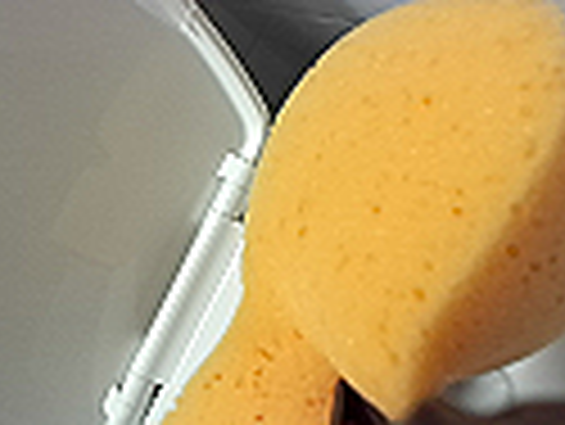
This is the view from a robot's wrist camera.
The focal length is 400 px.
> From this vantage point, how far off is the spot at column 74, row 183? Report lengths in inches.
Maybe 10.1 inches.
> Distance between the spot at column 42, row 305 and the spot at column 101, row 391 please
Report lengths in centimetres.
Looks like 7.8 centimetres.
